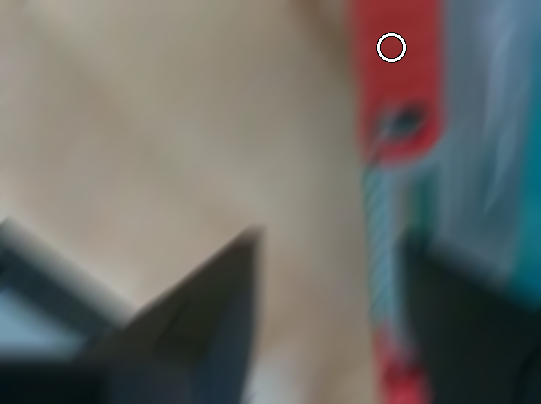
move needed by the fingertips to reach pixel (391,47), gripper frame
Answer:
Right by 1.0 cm; up by 4.5 cm; back by 0.0 cm
